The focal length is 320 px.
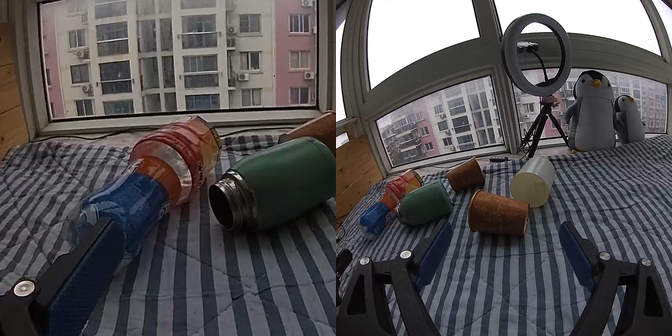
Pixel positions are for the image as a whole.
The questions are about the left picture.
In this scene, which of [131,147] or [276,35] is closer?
[131,147]

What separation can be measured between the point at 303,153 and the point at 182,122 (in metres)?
0.153

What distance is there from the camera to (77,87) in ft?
2.336

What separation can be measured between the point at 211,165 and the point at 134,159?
9.3cm

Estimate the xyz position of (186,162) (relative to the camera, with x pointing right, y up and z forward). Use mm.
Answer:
(19, 6, 326)

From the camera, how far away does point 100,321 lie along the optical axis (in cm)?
21.4

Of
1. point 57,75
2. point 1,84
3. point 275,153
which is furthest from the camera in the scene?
point 57,75

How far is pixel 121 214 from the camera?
0.252 metres

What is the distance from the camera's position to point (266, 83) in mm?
642

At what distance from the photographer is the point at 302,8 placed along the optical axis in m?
0.555

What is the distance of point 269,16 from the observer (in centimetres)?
57.7

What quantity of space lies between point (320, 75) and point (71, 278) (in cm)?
64.7

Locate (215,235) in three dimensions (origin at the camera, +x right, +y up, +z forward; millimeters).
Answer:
(43, -64, 293)

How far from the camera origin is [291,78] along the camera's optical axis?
2.057 ft

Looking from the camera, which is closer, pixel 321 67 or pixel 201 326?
pixel 201 326

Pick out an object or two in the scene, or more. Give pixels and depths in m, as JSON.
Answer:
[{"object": "green flask", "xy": [275, 183], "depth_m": 0.270}]

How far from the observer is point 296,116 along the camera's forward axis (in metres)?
0.607

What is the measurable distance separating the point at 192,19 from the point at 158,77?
0.145 meters
